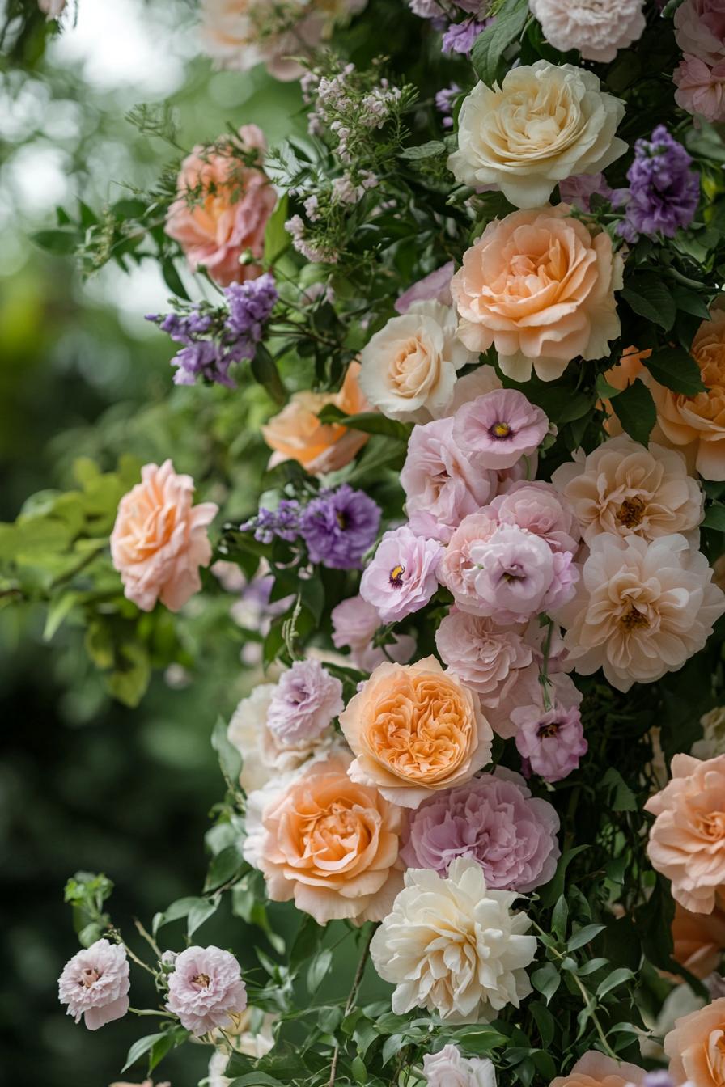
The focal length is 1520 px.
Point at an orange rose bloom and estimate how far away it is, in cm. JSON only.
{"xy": [332, 844], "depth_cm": 83.3}
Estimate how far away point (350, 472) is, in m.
0.975
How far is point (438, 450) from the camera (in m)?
0.826
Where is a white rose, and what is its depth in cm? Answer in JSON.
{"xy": [535, 133], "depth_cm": 78.0}
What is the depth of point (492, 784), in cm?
82.3
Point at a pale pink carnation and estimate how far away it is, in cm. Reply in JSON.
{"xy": [487, 831], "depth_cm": 80.9}
